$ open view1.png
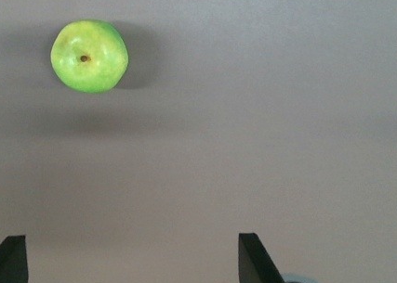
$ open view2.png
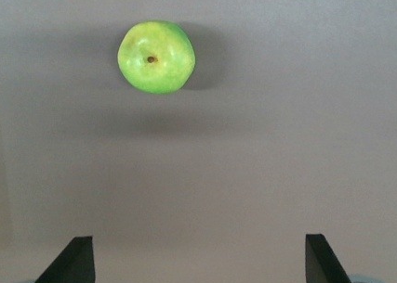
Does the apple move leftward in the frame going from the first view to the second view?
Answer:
no
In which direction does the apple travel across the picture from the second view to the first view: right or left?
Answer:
left
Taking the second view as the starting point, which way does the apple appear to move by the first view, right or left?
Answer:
left
